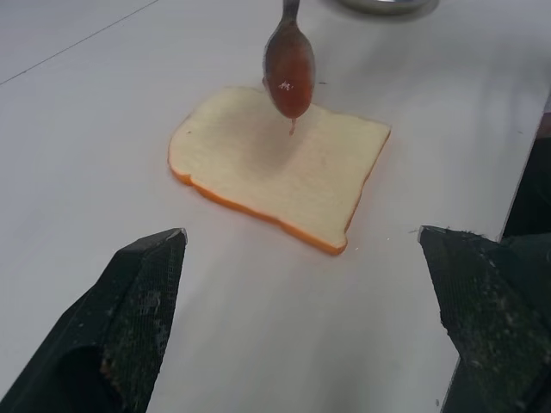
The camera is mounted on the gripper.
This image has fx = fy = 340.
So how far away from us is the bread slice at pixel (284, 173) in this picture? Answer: 21.7 centimeters
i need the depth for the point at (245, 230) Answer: 20.2 centimeters
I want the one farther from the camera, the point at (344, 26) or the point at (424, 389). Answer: the point at (344, 26)
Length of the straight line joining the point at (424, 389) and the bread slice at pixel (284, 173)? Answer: 13.8 centimeters
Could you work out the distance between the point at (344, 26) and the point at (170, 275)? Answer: 34.0 centimeters
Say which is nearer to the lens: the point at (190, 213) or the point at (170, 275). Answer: the point at (170, 275)
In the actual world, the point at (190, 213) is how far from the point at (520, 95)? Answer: 28.5 centimeters
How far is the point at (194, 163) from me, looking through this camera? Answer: 22.2 centimeters
